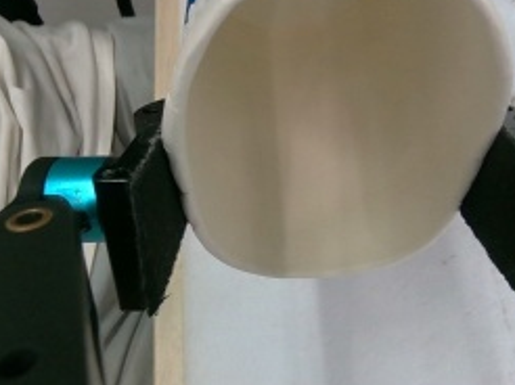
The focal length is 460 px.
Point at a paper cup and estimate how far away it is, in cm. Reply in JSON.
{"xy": [338, 103], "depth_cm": 13.1}
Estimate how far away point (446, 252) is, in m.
0.209
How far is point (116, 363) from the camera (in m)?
0.276
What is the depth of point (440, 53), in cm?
9.6
